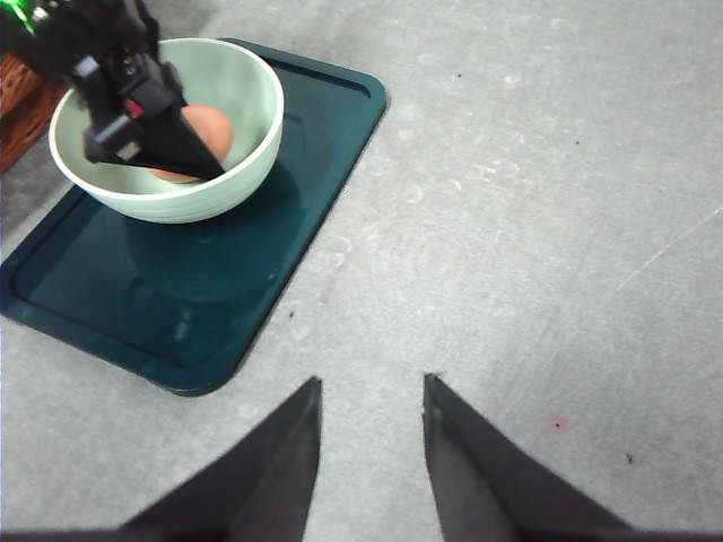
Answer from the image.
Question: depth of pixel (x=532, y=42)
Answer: 0.428 m

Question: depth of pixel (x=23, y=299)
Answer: 0.301 m

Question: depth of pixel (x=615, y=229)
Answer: 0.331 m

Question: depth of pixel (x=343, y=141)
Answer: 0.365 m

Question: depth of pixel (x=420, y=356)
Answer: 0.287 m

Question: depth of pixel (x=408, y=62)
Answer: 0.415 m

